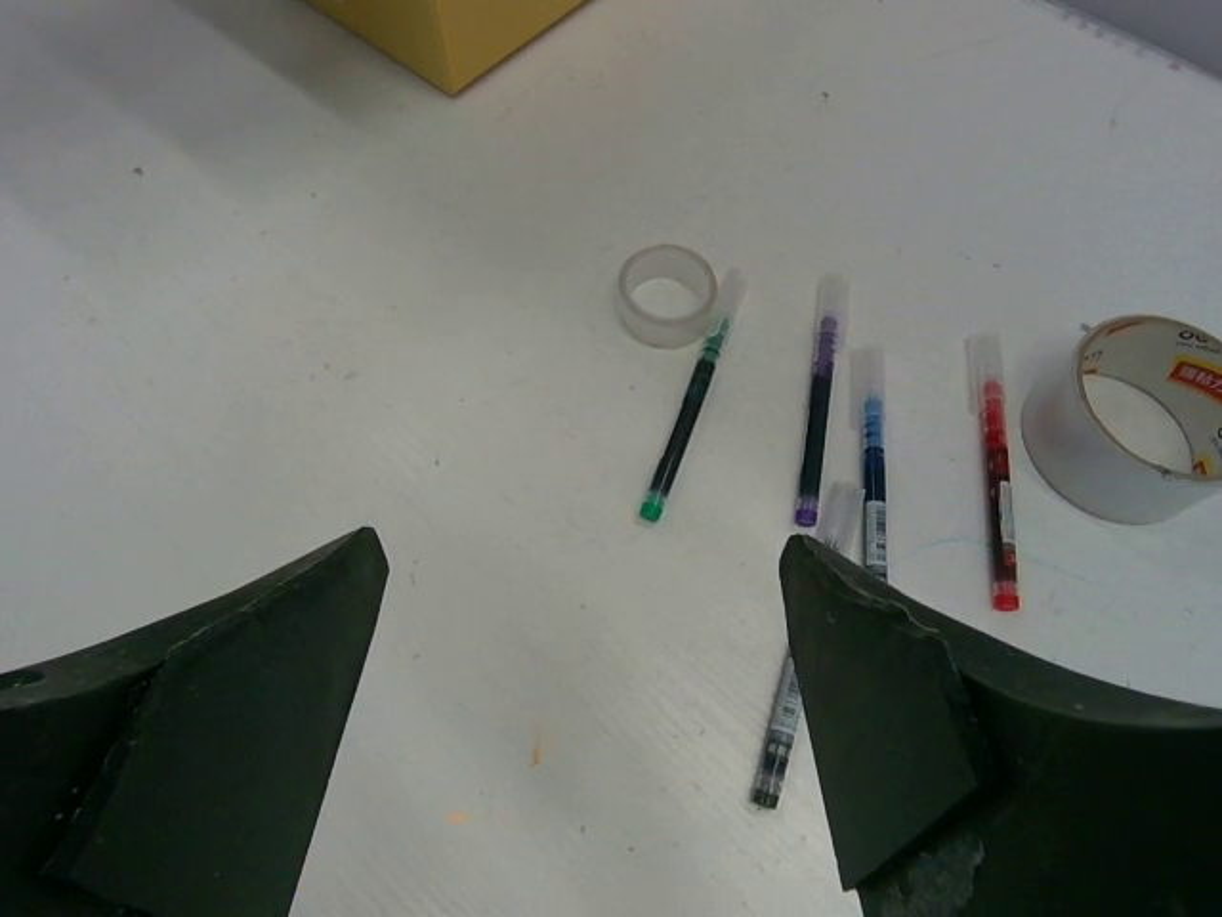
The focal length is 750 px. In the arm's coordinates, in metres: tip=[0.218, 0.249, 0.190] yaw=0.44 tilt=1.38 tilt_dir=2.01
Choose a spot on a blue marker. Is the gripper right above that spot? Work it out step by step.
Blue marker: pixel (867, 362)
Where the gripper would land: (597, 713)
Gap right in the picture: about 0.133 m
Gap up in the picture: about 0.168 m
Picture right, in the arm's axes = (cos(yaw), sin(yaw)) = (cos(0.44), sin(0.44)) = (0.905, 0.426)
Picture up, in the arm's axes = (-sin(yaw), cos(yaw)) = (-0.426, 0.905)
Move = gap right * picture right + gap up * picture up = 0.133 * (0.905, 0.426) + 0.168 * (-0.426, 0.905) = (0.049, 0.209) m
Target = tip + move = (0.218, 0.249) + (0.049, 0.209) = (0.267, 0.458) m
Distance to move = sqrt(0.049^2 + 0.209^2) = 0.215 m
Lined up (within 0.02 m)? 0.215 >= 0.02, so no
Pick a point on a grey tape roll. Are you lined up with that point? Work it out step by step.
Grey tape roll: pixel (1165, 358)
Where the gripper would land: (597, 713)
Gap right in the picture: about 0.265 m
Gap up in the picture: about 0.154 m
Picture right, in the arm's axes = (cos(yaw), sin(yaw)) = (cos(0.44), sin(0.44)) = (0.905, 0.426)
Picture up, in the arm's axes = (-sin(yaw), cos(yaw)) = (-0.426, 0.905)
Move = gap right * picture right + gap up * picture up = 0.265 * (0.905, 0.426) + 0.154 * (-0.426, 0.905) = (0.174, 0.252) m
Target = tip + move = (0.218, 0.249) + (0.174, 0.252) = (0.392, 0.501) m
Distance to move = sqrt(0.174^2 + 0.252^2) = 0.306 m
Lined up (within 0.02 m)? 0.306 >= 0.02, so no
